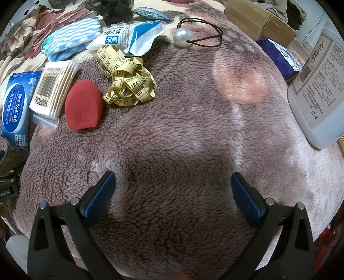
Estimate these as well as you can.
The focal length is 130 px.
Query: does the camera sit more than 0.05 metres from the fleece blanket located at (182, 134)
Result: yep
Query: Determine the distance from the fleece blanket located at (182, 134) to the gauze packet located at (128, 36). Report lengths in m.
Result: 0.130 metres or so.
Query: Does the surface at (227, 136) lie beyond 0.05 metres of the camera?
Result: yep
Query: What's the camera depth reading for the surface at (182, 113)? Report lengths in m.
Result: Roughly 0.117 metres.
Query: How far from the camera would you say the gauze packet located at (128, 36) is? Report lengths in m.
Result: Somewhere near 0.117 metres.
